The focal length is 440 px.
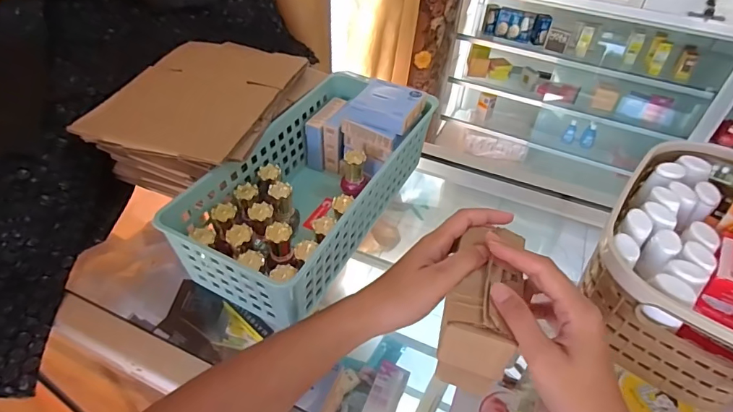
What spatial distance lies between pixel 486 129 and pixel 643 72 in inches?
23.97

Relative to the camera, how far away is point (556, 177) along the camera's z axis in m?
1.85

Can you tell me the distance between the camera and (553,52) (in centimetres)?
160.0

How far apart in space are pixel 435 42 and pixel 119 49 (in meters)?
1.07

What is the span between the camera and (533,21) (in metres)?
1.58

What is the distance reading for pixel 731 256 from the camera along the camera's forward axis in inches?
12.83

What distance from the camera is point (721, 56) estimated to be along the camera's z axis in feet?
5.12

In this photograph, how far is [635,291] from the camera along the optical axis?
30.8 cm

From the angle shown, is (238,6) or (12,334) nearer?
(12,334)

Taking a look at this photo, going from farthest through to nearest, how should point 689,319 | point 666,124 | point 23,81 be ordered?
point 666,124 > point 23,81 > point 689,319

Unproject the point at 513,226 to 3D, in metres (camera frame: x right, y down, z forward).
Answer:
(0.639, 0.090, 1.890)

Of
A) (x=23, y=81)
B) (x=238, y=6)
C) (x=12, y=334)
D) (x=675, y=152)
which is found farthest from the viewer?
(x=238, y=6)

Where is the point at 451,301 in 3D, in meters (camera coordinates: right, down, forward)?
(0.063, 0.071, 0.325)

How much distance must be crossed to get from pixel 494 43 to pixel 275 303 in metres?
1.73

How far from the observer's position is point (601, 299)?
342 mm

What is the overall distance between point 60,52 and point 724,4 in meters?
1.65

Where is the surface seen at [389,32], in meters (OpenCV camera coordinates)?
(0.059, -0.448, 1.122)

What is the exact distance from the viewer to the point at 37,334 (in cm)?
36.5

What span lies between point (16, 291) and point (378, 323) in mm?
315

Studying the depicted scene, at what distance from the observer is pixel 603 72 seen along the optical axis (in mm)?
1605

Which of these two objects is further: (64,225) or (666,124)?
(666,124)

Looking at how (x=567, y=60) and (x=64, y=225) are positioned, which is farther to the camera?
(x=567, y=60)

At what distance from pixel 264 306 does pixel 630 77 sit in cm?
167.5
